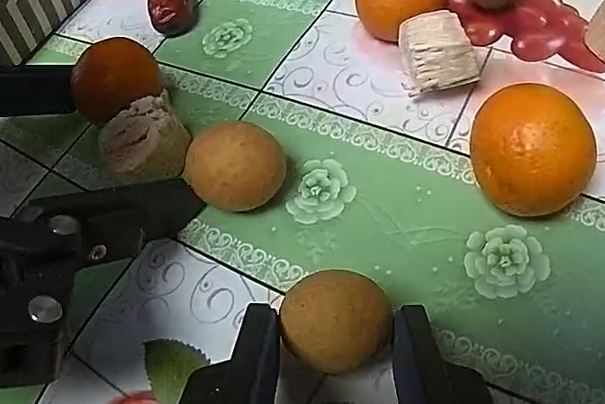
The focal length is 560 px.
If this photo were turned upside down, would the orange at 534,145 show up to the left or right of the red date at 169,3?
=> Left.
If the photo were flipped vertically, which side would the red date be on, right or left?
=> Left.
If the orange at 534,145 were moved slightly leftward in the frame, would it get farther from the small round tan-brown fruit at 334,312 in the image?
=> No.
